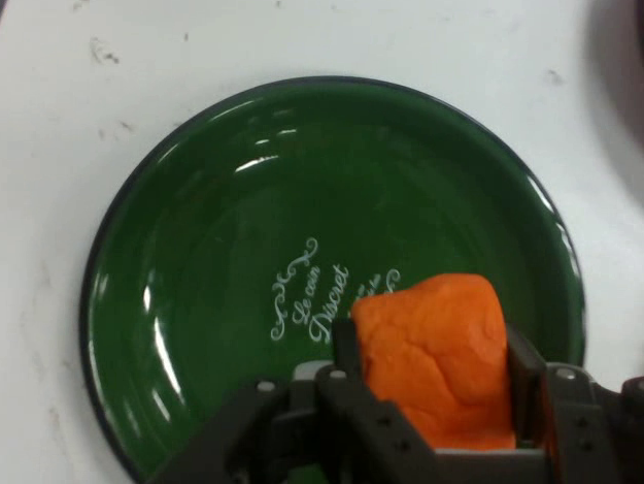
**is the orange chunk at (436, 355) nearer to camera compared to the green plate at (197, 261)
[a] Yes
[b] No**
a

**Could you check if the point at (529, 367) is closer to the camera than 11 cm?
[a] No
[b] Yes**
a

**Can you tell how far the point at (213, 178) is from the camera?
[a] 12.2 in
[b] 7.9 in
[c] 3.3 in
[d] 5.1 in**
a

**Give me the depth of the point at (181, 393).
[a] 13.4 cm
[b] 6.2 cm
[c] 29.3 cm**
c

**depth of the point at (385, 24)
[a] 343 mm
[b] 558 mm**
a

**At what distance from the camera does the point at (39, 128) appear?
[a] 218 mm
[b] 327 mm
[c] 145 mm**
b

